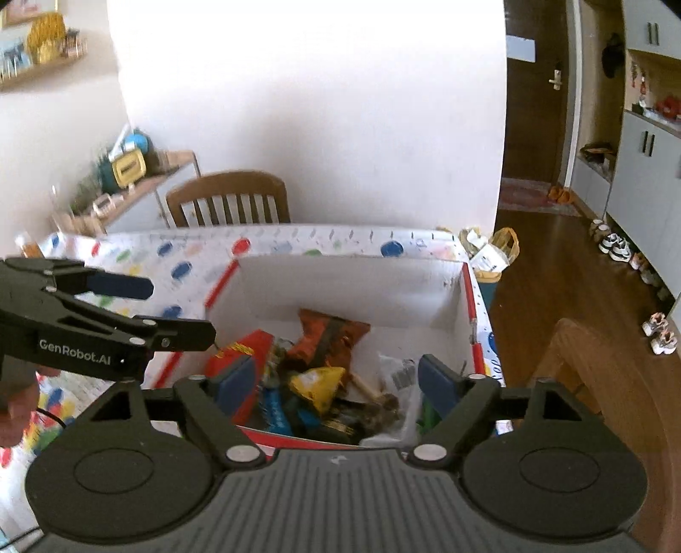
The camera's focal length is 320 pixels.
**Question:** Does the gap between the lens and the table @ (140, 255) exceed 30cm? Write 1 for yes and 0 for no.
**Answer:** 1

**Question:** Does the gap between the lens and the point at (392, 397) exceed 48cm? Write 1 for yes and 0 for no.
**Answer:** 0

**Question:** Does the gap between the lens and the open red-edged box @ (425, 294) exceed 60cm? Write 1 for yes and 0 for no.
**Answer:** 0

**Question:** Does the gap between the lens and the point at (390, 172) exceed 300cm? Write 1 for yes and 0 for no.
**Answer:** 0

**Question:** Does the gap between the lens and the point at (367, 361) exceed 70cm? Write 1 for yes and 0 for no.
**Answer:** 0

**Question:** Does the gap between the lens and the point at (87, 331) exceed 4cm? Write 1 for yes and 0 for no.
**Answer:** 1

